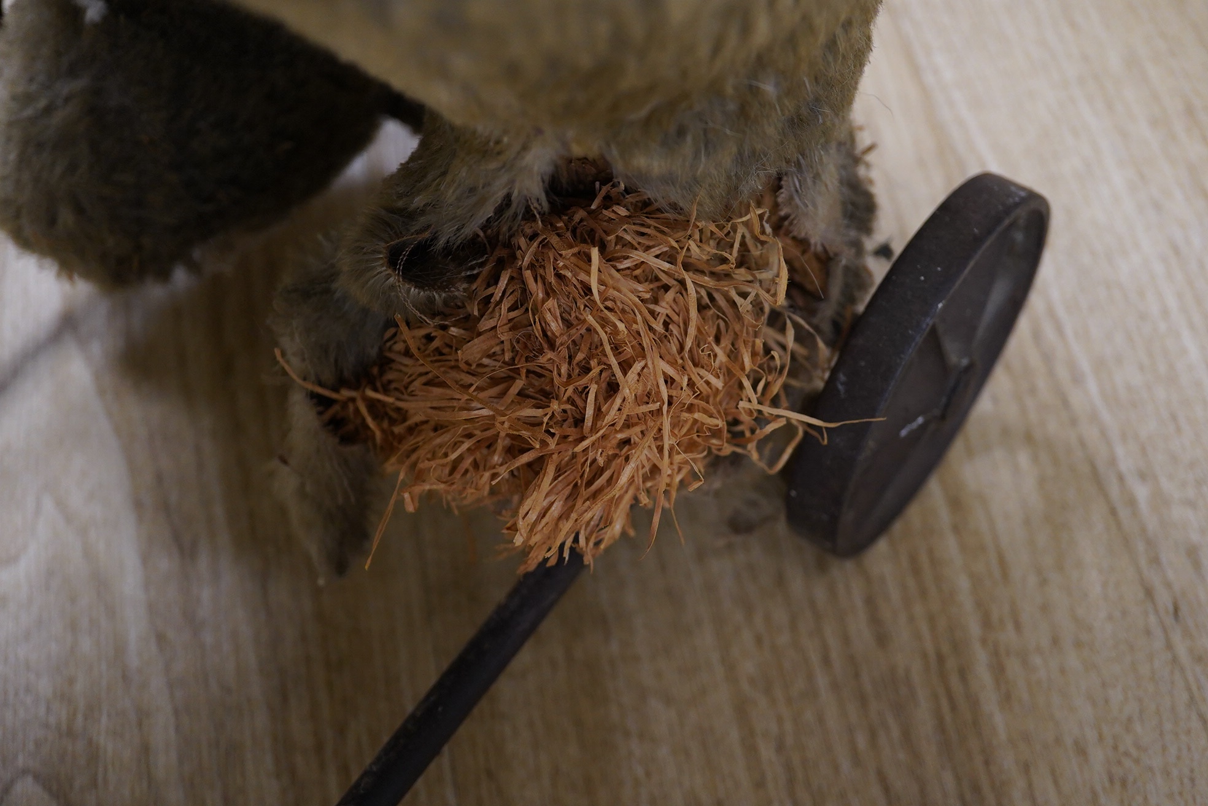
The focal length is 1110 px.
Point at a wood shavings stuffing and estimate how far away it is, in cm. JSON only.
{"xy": [593, 373], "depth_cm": 20.9}
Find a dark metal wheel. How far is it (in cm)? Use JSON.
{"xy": [918, 363], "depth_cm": 25.5}
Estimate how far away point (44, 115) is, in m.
0.25
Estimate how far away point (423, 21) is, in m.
0.14
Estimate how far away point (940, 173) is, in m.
0.34
